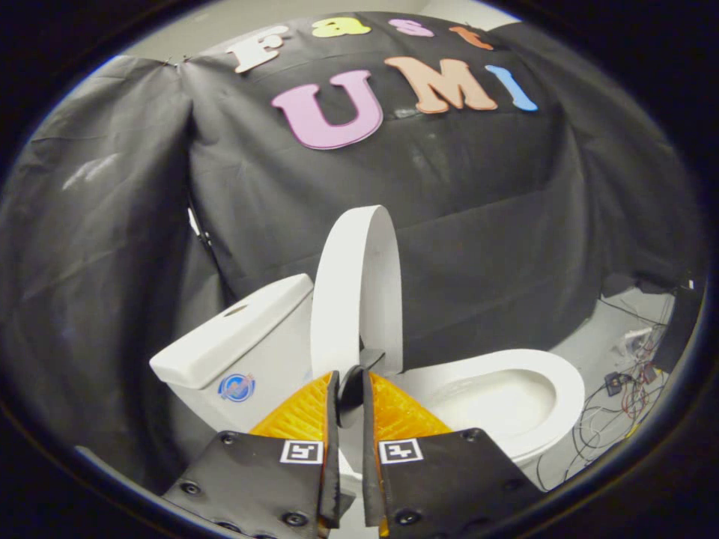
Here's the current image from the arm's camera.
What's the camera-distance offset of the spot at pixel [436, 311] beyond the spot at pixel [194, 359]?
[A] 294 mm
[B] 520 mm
[B]
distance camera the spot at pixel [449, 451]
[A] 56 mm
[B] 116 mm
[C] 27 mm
[A]
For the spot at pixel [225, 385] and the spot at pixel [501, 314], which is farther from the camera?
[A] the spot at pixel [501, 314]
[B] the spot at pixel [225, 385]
[A]
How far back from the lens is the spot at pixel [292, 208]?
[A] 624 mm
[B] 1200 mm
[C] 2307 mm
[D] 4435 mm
[A]
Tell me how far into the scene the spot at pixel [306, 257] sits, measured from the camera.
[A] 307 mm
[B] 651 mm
[B]
